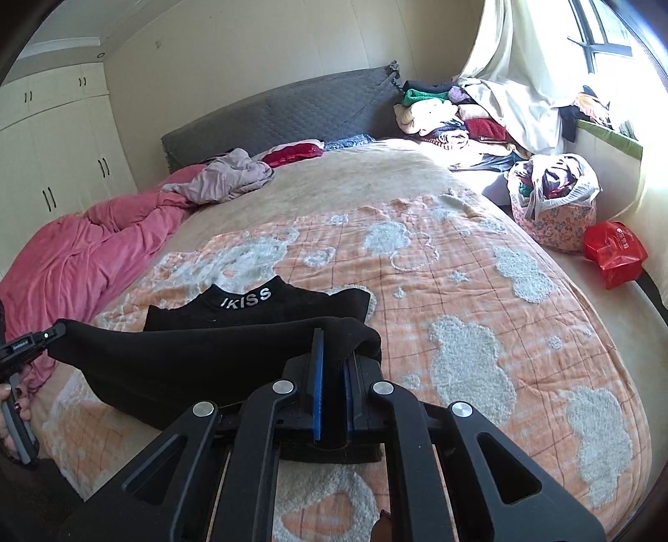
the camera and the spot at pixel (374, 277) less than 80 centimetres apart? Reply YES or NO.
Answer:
YES
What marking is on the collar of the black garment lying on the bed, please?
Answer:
White capital lettering
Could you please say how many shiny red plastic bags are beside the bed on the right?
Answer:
Just one
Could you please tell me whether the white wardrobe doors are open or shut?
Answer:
The white wardrobe doors are shut.
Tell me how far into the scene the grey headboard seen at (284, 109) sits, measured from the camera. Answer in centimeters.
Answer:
169.8 centimetres
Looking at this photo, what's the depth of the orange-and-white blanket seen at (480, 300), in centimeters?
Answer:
30.1 centimetres
